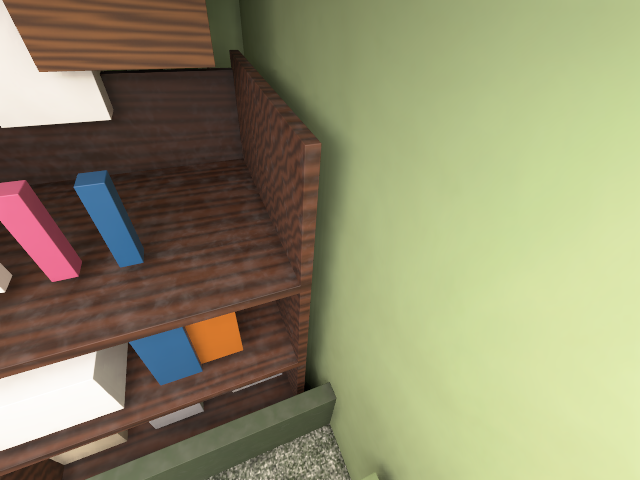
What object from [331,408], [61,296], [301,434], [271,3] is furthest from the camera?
[301,434]

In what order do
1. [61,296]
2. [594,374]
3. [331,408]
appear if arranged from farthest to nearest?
[331,408] → [61,296] → [594,374]

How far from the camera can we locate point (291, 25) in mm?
687

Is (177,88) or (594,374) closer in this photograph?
(594,374)

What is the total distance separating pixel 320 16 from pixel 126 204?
0.76 metres

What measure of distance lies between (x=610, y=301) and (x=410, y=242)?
0.777 feet

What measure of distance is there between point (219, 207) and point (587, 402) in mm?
899

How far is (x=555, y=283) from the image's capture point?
0.26 metres

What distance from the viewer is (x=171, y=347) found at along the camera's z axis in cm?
78.5

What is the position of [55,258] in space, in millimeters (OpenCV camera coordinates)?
(-547, 38, 617)

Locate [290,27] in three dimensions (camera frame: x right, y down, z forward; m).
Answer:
(-0.069, -0.495, 0.695)

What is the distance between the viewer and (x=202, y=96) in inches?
38.47

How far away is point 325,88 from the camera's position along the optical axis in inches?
23.38

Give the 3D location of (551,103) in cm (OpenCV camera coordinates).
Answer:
(18.1, -10.6, 23.3)

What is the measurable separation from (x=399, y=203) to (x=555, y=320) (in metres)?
0.24

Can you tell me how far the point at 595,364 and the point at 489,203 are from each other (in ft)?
0.53

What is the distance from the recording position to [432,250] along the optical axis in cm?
40.0

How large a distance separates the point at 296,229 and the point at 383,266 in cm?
21.2

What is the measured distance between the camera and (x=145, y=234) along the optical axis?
0.82 m

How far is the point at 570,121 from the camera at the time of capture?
22.4 cm

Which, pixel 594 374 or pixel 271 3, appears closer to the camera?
pixel 594 374

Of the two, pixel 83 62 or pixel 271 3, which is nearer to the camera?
pixel 83 62

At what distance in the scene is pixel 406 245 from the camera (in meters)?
0.45
